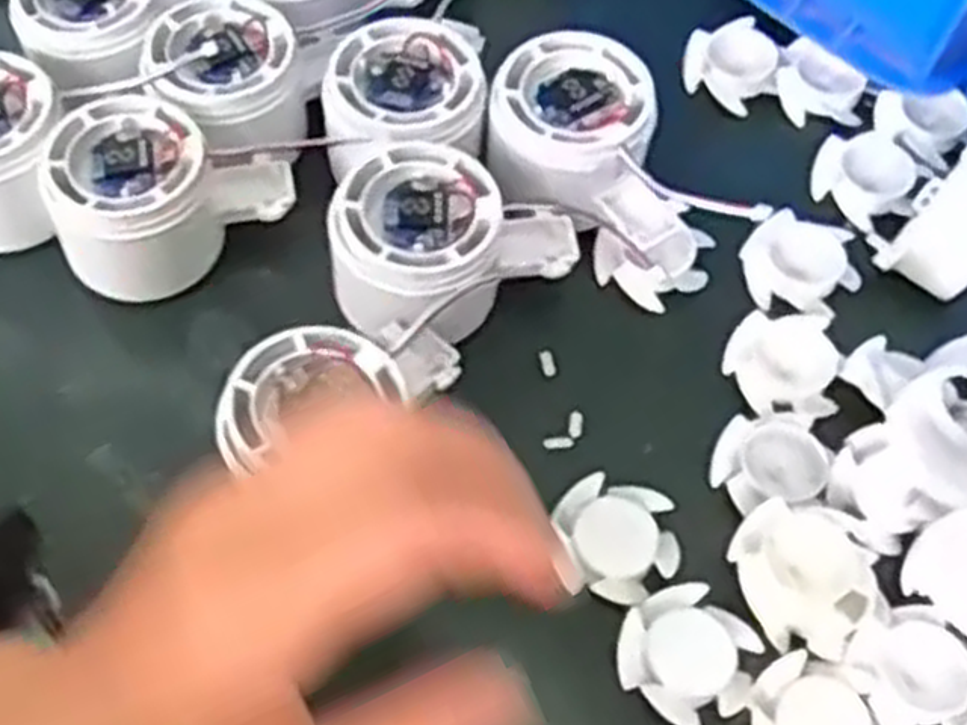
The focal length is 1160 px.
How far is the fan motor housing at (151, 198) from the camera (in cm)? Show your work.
Endpoints: (41, 195), (295, 195)
True span ~ 9.1 cm
Span in the image = 295 - 41 = 254 px
Distance = focal length * true span / span in the image = 1160 * 9.1 / 254 = 41.6 cm
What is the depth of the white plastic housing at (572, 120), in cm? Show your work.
Endpoints: (576, 30), (576, 209)
True span ~ 6.5 cm
Span in the image = 209 - 30 = 179 px
Distance = focal length * true span / span in the image = 1160 * 6.5 / 179 = 42.1 cm
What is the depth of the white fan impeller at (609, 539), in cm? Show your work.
Endpoints: (603, 473), (603, 600)
True span ~ 4.1 cm
Span in the image = 600 - 473 = 127 px
Distance = focal length * true span / span in the image = 1160 * 4.1 / 127 = 37.4 cm
